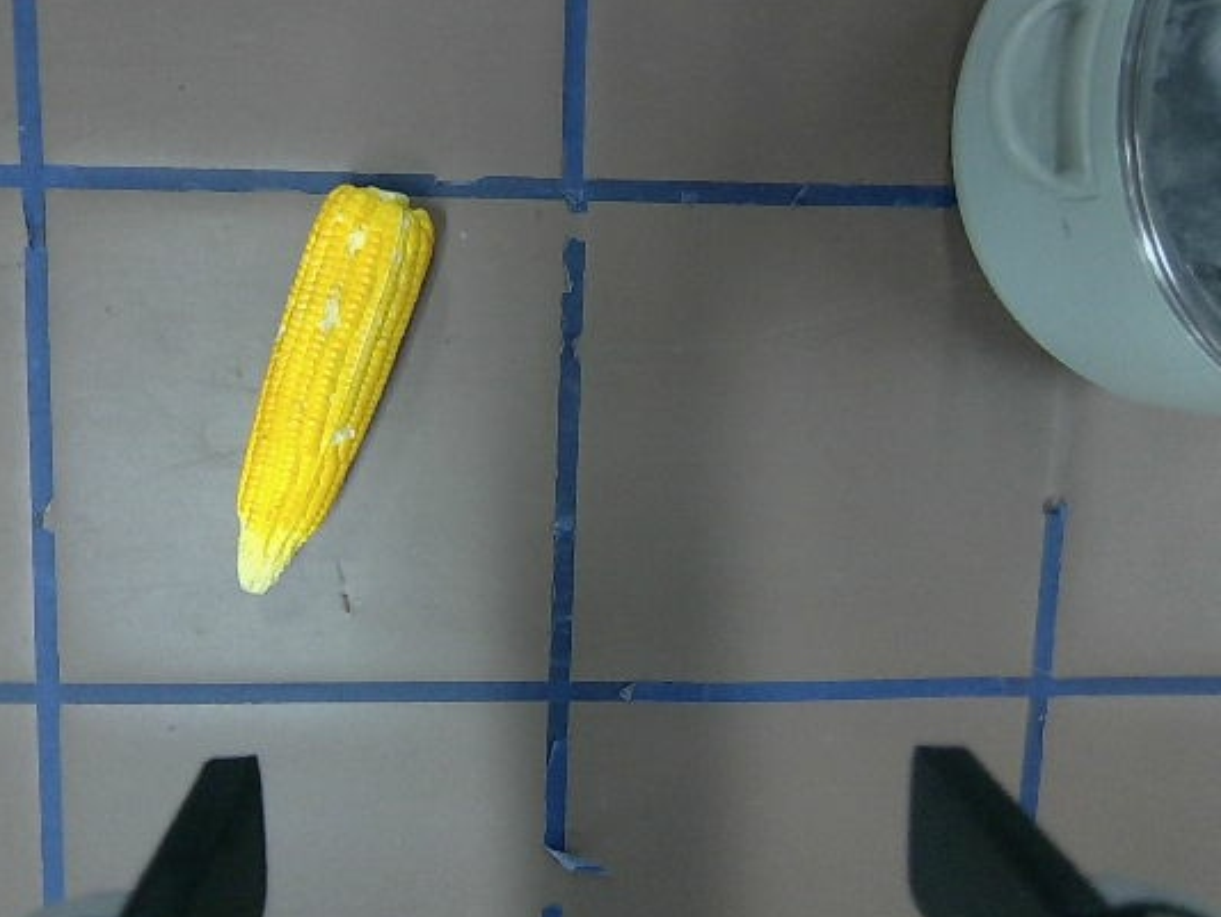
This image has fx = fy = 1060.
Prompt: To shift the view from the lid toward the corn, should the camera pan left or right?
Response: left

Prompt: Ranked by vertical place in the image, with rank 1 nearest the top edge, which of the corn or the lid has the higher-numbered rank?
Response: the corn

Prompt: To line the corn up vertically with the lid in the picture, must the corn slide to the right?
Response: yes

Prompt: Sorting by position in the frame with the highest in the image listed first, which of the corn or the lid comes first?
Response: the lid

